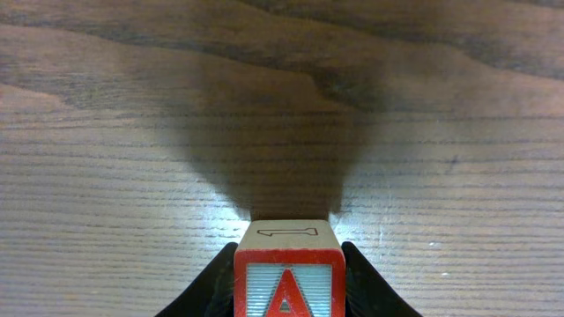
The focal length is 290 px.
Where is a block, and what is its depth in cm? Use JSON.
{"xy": [288, 264], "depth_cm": 7.6}
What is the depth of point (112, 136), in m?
0.095
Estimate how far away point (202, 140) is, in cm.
9.5
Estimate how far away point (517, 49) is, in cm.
8.2
